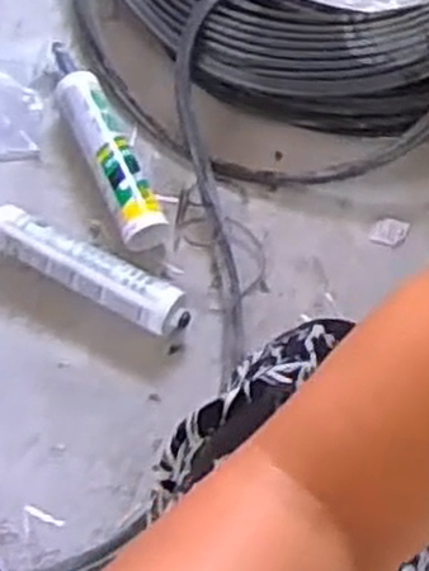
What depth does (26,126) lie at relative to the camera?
3.602 feet

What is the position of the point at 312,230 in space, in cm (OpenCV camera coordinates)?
(10.5, -5.9, 99.8)

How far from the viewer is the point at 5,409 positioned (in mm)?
971

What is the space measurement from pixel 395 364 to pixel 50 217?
771 millimetres

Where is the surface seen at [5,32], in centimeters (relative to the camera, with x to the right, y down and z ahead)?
(-25.8, -31.4, 115.6)

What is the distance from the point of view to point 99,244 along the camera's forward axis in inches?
40.32

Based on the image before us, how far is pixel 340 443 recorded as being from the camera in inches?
13.29

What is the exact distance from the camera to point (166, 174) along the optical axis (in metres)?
1.04

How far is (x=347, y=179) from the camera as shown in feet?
3.33

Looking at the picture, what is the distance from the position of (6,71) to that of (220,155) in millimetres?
294

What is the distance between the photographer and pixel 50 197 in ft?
3.50

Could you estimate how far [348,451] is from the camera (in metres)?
0.34

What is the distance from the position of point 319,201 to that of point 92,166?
0.25 m

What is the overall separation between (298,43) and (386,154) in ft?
0.53

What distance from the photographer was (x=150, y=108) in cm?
107.9

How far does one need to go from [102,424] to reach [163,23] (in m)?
0.43

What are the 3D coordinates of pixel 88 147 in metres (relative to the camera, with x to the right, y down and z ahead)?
(-0.138, -0.152, 1.033)

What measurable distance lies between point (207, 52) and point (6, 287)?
330 mm
